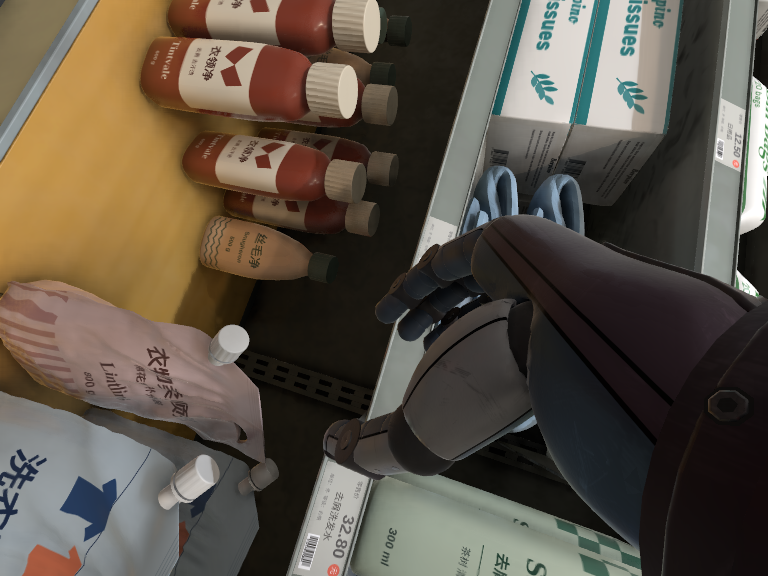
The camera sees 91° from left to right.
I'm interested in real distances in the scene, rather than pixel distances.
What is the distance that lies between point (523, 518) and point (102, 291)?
18.16 inches

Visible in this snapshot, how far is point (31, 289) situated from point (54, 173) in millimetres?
110

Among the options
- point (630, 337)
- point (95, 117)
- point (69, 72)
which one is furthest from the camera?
point (95, 117)

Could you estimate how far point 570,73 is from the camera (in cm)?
33.7

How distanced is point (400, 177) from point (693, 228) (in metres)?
0.514

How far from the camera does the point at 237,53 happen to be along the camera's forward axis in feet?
1.211

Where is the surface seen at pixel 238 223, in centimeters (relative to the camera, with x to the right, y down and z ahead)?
(-20.5, -9.1, 53.0)

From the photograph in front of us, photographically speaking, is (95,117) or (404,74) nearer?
(95,117)

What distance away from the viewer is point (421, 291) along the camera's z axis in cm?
15.7

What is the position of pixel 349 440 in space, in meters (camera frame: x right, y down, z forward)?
(-0.010, 0.046, 0.113)

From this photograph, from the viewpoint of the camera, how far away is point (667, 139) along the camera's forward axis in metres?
0.366

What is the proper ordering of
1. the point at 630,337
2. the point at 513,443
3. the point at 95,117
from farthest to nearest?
1. the point at 513,443
2. the point at 95,117
3. the point at 630,337

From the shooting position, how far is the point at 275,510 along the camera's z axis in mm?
590

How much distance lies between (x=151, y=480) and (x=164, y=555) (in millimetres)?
51

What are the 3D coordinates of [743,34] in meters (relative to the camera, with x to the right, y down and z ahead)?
(0.284, -0.201, 0.297)

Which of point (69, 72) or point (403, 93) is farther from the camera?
point (403, 93)

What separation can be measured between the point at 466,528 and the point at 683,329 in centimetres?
19.0

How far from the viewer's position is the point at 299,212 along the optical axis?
1.714ft

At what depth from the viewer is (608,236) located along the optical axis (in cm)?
48.3

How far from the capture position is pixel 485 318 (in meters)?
0.078

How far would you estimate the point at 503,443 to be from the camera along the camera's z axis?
51.1 cm

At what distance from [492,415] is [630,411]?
0.100ft

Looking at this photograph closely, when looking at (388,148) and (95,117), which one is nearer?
(95,117)
